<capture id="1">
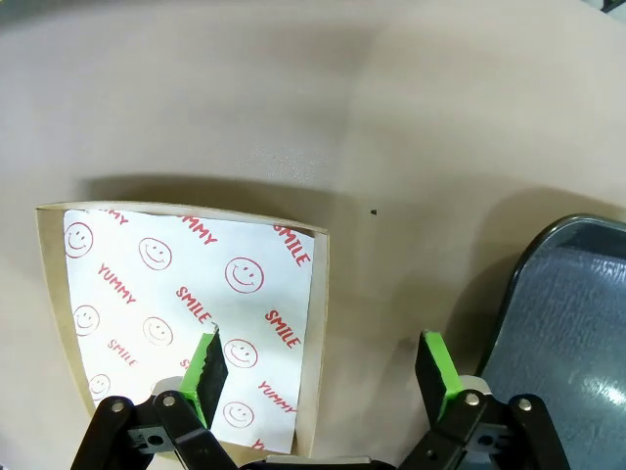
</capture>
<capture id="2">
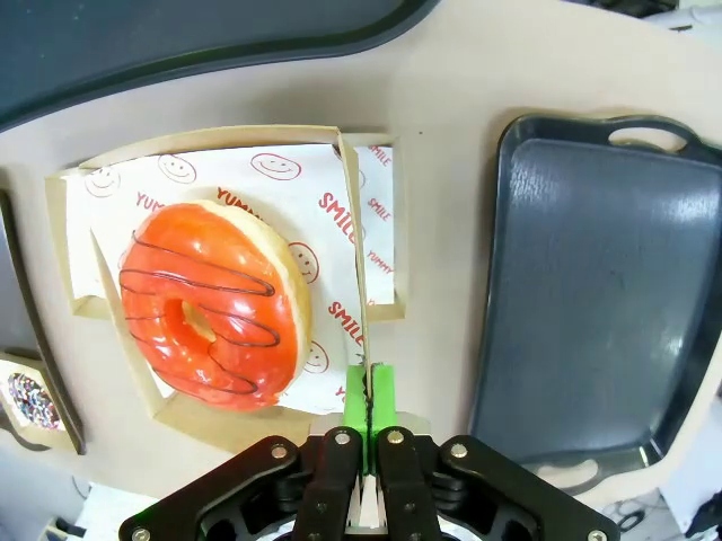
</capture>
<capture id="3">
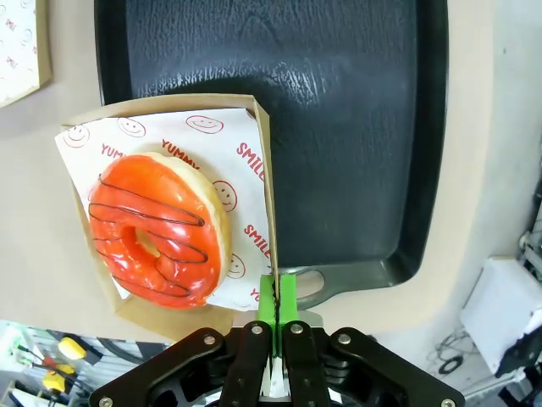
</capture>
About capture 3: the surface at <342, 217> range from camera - 29.5cm.
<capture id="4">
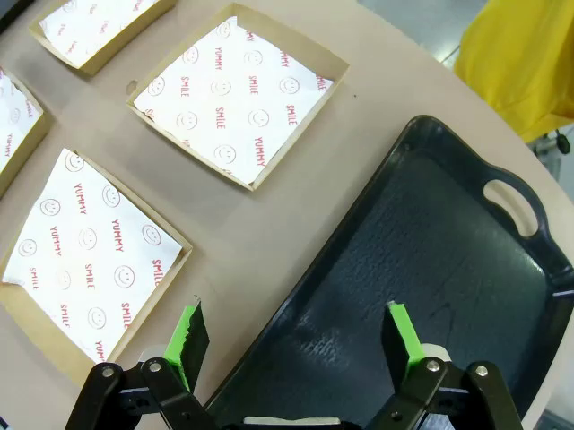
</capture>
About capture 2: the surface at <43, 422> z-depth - 40.5cm.
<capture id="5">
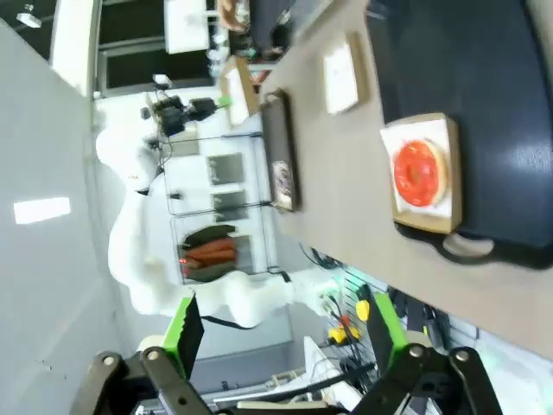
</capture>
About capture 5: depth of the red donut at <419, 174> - 39.2cm.
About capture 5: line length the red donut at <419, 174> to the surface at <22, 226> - 269.4cm.
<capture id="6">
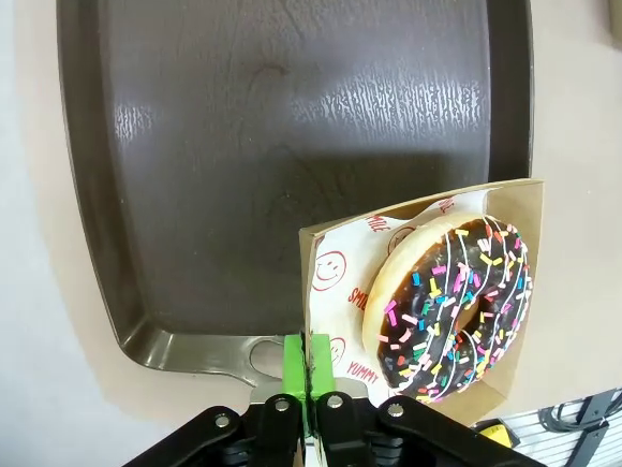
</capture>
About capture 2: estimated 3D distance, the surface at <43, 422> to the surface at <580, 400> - 66.2cm.
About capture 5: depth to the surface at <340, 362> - 102.9cm.
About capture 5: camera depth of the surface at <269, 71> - 329.6cm.
